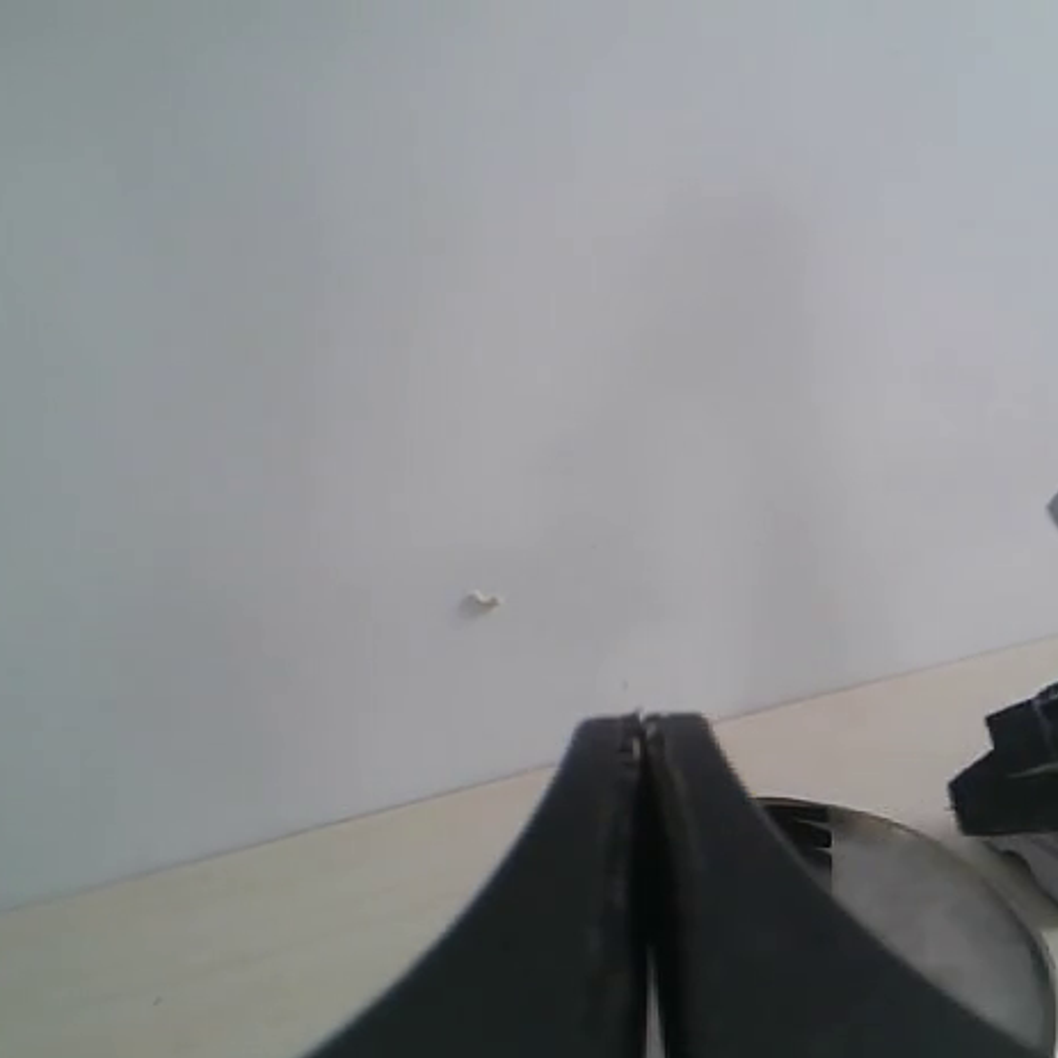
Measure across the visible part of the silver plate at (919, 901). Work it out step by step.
Actual size ≈ 16.9 cm
Opposite edges: (791, 800), (1056, 1006)
Size in pixels = sqrt((1056 - 791)^2 + (1006 - 800)^2) = 336 px
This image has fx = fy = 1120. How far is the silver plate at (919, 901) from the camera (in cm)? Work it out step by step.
Distance from the camera = focal length * actual size / size in pixels = 1120 * 16.9 / 336 = 56.3 cm
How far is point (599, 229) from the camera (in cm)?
63.2
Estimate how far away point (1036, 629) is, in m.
0.83
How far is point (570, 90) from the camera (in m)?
0.60
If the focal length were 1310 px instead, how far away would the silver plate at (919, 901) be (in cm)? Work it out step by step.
Distance from the camera = focal length * actual size / size in pixels = 1310 * 16.9 / 336 = 65.9 cm
